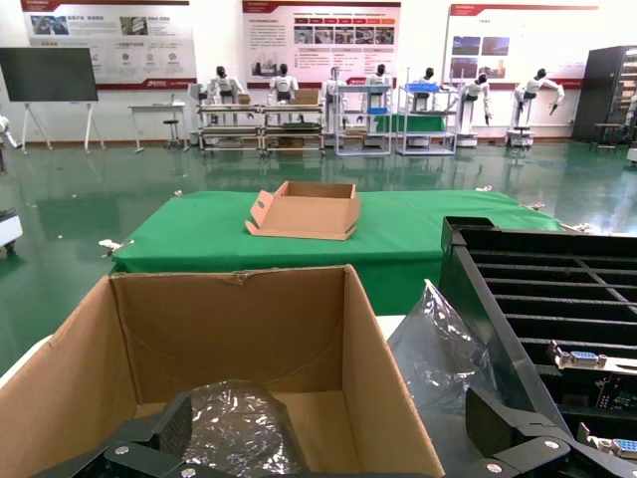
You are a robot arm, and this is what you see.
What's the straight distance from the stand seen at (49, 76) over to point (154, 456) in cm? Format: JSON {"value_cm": 721}
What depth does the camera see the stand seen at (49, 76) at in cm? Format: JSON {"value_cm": 569}
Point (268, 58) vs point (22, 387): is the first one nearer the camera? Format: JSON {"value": false}
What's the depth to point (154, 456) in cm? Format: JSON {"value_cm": 12}
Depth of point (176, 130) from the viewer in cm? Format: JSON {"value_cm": 614}
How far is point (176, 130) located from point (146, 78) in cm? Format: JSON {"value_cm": 91}
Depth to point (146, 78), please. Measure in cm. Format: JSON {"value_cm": 602}
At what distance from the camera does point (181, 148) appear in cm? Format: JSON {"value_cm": 616}
